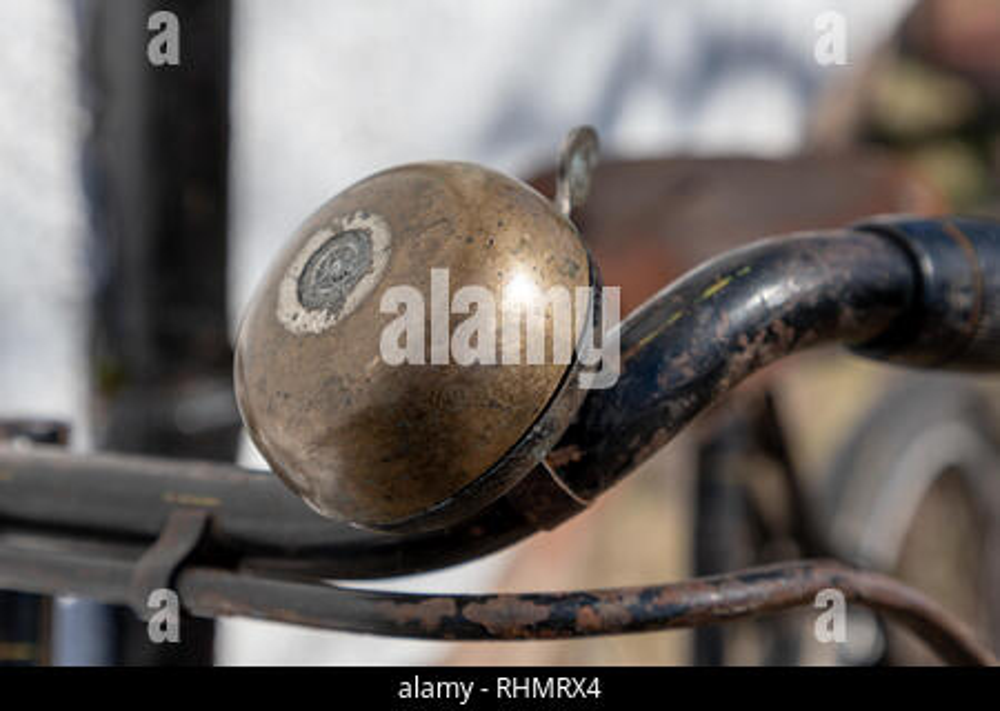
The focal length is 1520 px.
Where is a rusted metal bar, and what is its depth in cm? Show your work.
Position in the image: (578, 607)
Opposite edges: (185, 601), (992, 661)
Span in pixels = sqrt((992 - 185)**2 + (661 - 601)**2) = 809 px
Physical span ~ 13.7 cm
Distance = focal length * physical span / span in pixels = 1520 * 13.7 / 809 = 25.7 cm
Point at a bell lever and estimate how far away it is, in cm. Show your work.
Position in the image: (576, 169)
Opposite edges: (565, 216), (585, 127)
Span in pixels = sqrt((585 - 565)**2 + (216 - 127)**2) = 91 px
Physical span ~ 1.6 cm
Distance = focal length * physical span / span in pixels = 1520 * 1.6 / 91 = 26.7 cm
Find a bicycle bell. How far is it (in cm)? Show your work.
Position in the image: (427, 396)
Opposite edges: (307, 498), (578, 129)
Span in pixels = sqrt((578 - 307)**2 + (498 - 129)**2) = 458 px
Physical span ~ 7.0 cm
Distance = focal length * physical span / span in pixels = 1520 * 7.0 / 458 = 23.2 cm
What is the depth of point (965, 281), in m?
0.270
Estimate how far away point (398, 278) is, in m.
0.228
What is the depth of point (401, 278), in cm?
22.8
